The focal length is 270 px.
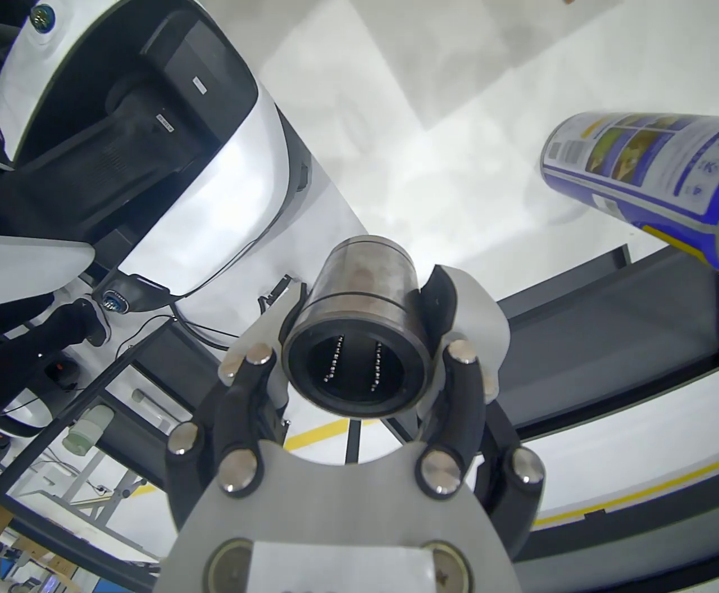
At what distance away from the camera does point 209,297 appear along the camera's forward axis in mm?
1063

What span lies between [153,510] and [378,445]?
2.010 m

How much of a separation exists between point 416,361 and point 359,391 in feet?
0.091

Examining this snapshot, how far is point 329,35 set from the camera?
0.196 metres

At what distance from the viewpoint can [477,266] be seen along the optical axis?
27.7 centimetres

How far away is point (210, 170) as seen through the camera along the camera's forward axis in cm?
49.9

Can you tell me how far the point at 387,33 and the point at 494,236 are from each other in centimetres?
19.3

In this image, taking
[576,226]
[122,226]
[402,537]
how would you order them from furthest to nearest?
[122,226] → [576,226] → [402,537]

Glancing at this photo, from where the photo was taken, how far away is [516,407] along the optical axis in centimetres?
63.8

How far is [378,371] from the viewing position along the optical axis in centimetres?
10.6

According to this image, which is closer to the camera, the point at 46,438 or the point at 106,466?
the point at 46,438

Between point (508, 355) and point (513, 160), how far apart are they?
1.560 ft

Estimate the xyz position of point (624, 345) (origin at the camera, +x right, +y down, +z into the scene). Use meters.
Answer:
(0.599, 0.117, 0.520)

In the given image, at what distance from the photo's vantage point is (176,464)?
0.229ft

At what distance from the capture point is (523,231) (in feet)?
0.821

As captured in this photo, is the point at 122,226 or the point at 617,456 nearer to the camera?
the point at 122,226

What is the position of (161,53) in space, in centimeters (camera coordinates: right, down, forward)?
(-35.7, -47.0, 49.7)
